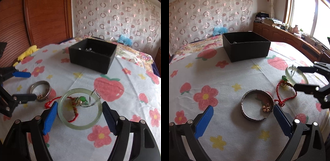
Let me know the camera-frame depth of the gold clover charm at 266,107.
~5.0 in
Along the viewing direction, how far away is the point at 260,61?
~8.8 in
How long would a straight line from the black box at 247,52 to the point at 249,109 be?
~5.9 in
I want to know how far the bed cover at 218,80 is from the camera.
~6.3 in
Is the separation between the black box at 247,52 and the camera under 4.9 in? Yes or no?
No
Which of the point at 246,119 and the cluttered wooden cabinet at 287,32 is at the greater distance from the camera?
The cluttered wooden cabinet at 287,32
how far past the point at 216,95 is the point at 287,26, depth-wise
~45.6 in
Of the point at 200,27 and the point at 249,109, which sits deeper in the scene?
The point at 200,27
